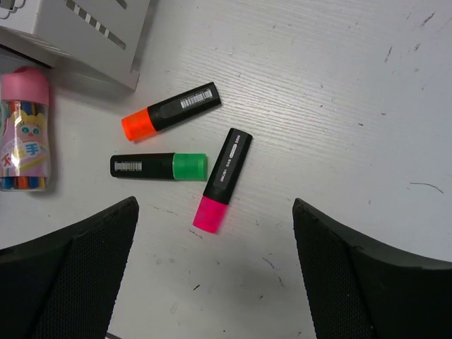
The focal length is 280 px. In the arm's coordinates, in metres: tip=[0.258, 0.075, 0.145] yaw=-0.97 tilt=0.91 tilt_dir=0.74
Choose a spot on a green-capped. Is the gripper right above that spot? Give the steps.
Green-capped: at (188, 166)
Going straight down, the gripper lands at: (243, 191)
Offset right in the picture ≈ -0.052 m
Offset up in the picture ≈ 0.025 m
Picture right, in the arm's axes = (cos(yaw), sin(yaw)) = (cos(-0.97), sin(-0.97)) = (0.565, -0.825)
Picture up, in the arm's axes = (-sin(yaw), cos(yaw)) = (0.825, 0.565)
Move = offset right × picture right + offset up × picture up = -0.052 × (0.565, -0.825) + 0.025 × (0.825, 0.565) = (-0.009, 0.057) m
New position = tip + move = (0.258, 0.075) + (-0.009, 0.057) = (0.249, 0.132) m
Length of the move = √((-0.009)² + 0.057²) = 0.058 m
Lined up (within 0.02 m)? 0.058 ≥ 0.02, so no
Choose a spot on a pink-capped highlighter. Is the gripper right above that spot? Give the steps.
Pink-capped highlighter: at (217, 194)
Going straight down, the gripper lands at: (243, 191)
Offset right in the picture ≈ -0.023 m
Offset up in the picture ≈ -0.002 m
Picture right, in the arm's axes = (cos(yaw), sin(yaw)) = (cos(-0.97), sin(-0.97)) = (0.565, -0.825)
Picture up, in the arm's axes = (-sin(yaw), cos(yaw)) = (0.825, 0.565)
Move = offset right × picture right + offset up × picture up = -0.023 × (0.565, -0.825) + (-0.002) × (0.825, 0.565) = (-0.015, 0.018) m
New position = tip + move = (0.258, 0.075) + (-0.015, 0.018) = (0.243, 0.093) m
Length of the move = √((-0.015)² + 0.018²) = 0.023 m
Lined up (within 0.02 m)? 0.023 ≥ 0.02, so no
